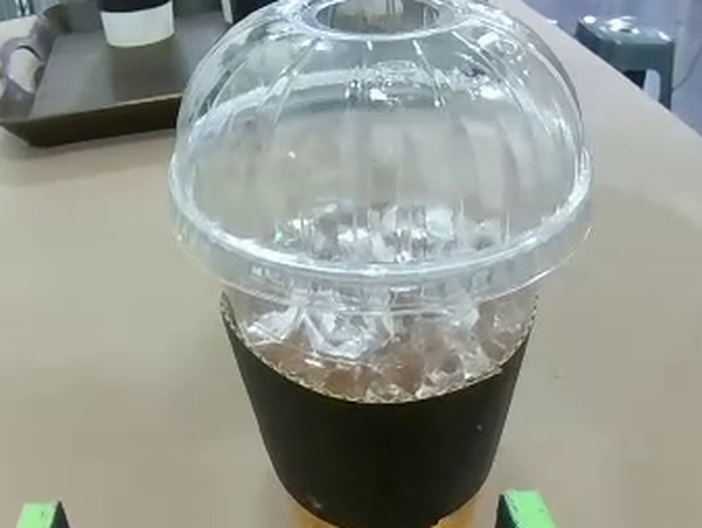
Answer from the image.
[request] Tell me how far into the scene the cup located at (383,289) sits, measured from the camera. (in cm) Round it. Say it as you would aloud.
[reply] thirteen centimetres
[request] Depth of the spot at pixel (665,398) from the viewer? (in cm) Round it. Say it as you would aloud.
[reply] thirty centimetres
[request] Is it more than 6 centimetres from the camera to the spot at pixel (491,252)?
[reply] yes
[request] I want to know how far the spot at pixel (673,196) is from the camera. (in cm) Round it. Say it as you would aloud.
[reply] forty-three centimetres
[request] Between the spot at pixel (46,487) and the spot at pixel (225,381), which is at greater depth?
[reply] the spot at pixel (225,381)
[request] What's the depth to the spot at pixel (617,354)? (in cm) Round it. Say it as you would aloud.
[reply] thirty-two centimetres
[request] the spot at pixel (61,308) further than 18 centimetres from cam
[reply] yes
